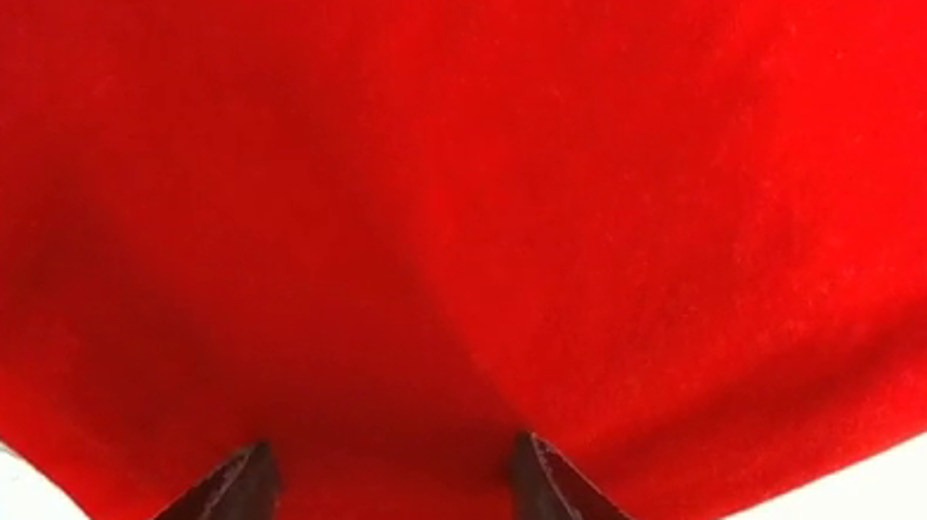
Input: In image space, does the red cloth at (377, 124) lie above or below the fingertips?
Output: above
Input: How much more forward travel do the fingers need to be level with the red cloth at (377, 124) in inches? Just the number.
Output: 0.9
